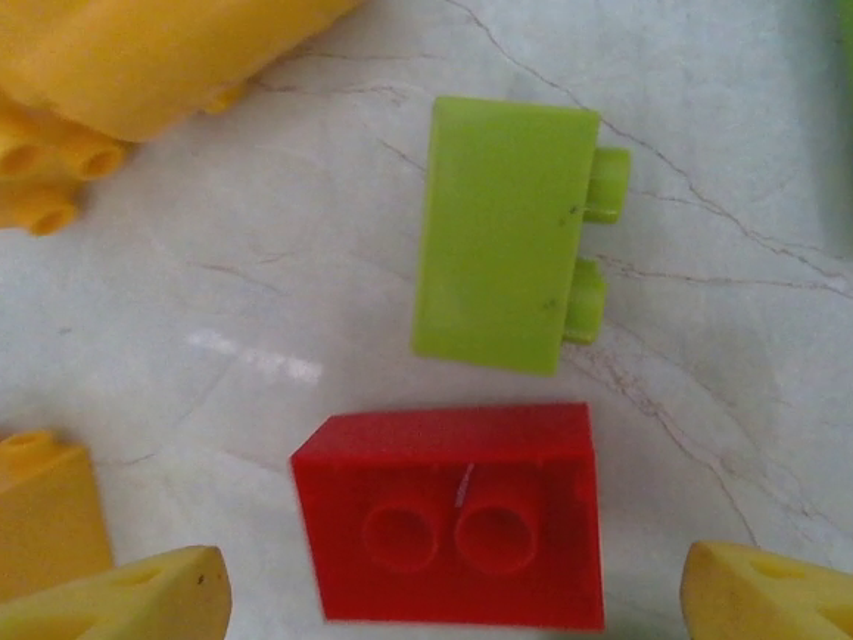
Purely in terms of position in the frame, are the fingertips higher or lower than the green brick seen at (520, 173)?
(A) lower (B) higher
A

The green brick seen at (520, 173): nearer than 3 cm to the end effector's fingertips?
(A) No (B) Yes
A

